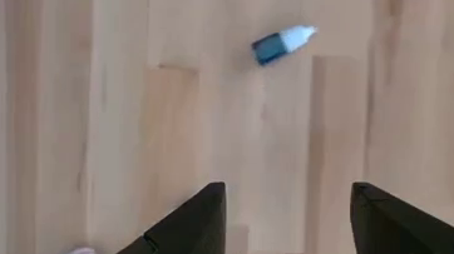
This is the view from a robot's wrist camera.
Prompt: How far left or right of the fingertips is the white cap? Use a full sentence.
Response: To line the gripper up with the white cap, it needs to move 2.0 centimeters to the right.

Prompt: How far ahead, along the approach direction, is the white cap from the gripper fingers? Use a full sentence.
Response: Moving straight along its axis, the tool tip reaches the level of the white cap after 21.3 centimeters.

